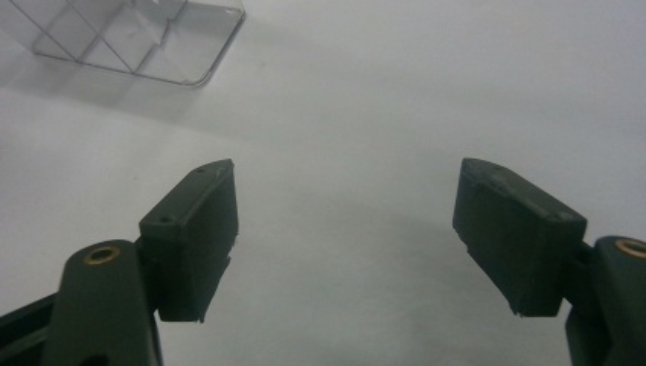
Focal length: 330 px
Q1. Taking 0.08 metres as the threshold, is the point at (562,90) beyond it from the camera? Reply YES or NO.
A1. YES.

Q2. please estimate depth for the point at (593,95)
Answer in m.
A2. 0.138

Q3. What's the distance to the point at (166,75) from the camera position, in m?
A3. 0.172

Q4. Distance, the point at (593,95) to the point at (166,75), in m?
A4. 0.199

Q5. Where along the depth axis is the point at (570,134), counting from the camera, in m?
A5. 0.132

